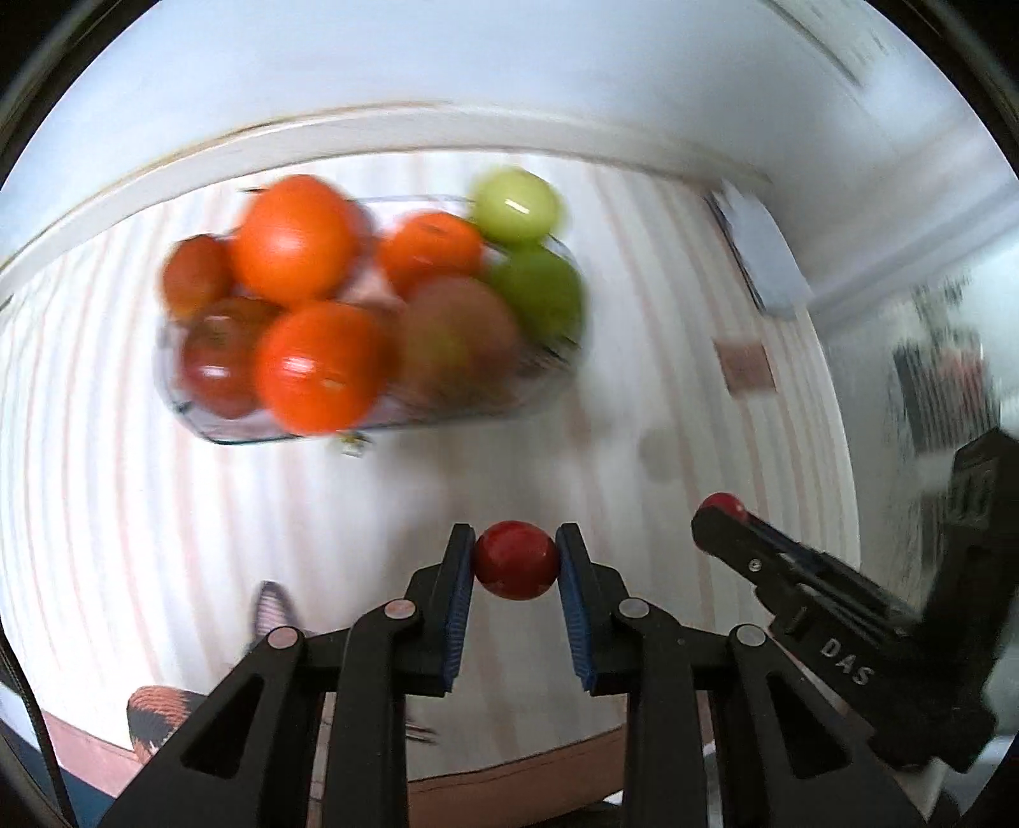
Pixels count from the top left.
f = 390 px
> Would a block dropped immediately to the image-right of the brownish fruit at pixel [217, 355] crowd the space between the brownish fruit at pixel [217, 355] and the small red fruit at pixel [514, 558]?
yes
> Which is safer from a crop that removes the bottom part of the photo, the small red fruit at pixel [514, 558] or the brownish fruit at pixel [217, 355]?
the brownish fruit
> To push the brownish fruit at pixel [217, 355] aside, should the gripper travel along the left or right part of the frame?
left
